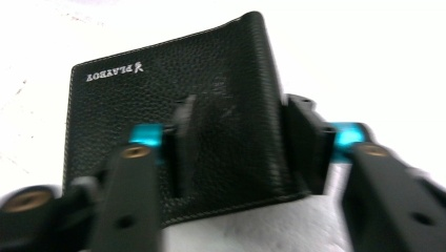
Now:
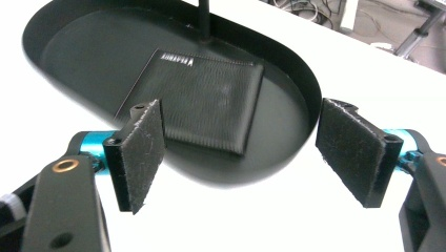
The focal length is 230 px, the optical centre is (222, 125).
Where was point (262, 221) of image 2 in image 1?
[187, 12]
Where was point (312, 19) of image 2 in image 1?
out of view
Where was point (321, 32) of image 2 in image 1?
out of view
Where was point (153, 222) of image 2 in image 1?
[77, 30]
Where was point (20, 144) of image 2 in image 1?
out of view
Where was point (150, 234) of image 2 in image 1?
[74, 39]
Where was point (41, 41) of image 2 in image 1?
out of view
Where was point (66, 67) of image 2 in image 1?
out of view
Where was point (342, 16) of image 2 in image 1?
out of view
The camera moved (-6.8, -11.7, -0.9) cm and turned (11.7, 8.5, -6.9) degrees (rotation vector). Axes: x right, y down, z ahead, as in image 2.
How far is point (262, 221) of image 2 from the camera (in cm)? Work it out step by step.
In image 1: (187, 12)
Lens distortion: small
With the camera's turn undone = (187, 12) rotated by (-11.7, -8.5, 6.9) degrees = (166, 58)
Shift in y = 58 − 221 = -163 px
Pixels from centre = 58 − 125 = -67 px
Depth = (focal length × move down − pixels from centre × move ahead) ÷ shift = (230 × (-11.7) − (-67) × (-0.9)) ÷ (-163) = (-2691 − 60.3) ÷ (-163) = -2751.3 ÷ (-163) = 16.9 cm
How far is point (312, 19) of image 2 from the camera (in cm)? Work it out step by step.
In image 1: out of view, so can't triangulate
Estimated depth ≈ 136.2 cm
